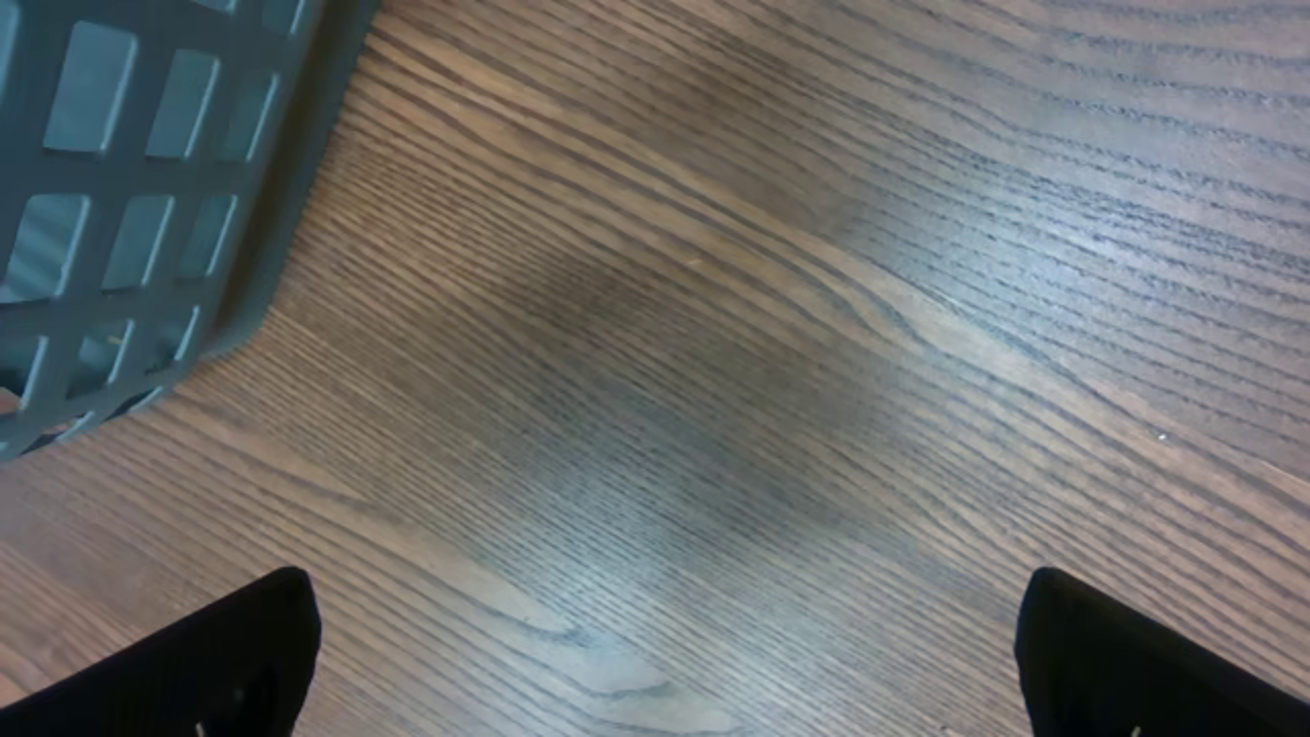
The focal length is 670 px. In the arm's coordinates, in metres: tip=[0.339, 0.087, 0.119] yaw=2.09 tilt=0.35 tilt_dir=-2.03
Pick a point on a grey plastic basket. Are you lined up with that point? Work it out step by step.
Grey plastic basket: pixel (134, 183)
Where the gripper would land: (733, 408)
Offset right in the picture ≈ -0.138 m
Offset up in the picture ≈ 0.066 m
Picture right, in the arm's axes = (cos(yaw), sin(yaw)) = (cos(2.09), sin(2.09)) = (-0.496, 0.868)
Picture up, in the arm's axes = (-sin(yaw), cos(yaw)) = (-0.868, -0.496)
Move = offset right × picture right + offset up × picture up = -0.138 × (-0.496, 0.868) + 0.066 × (-0.868, -0.496) = (0.011, -0.153) m
New position = tip + move = (0.339, 0.087) + (0.011, -0.153) = (0.350, -0.066) m
Length of the move = √(0.011² + (-0.153)²) = 0.153 m
Lined up (within 0.02 m)? 0.153 ≥ 0.02, so no
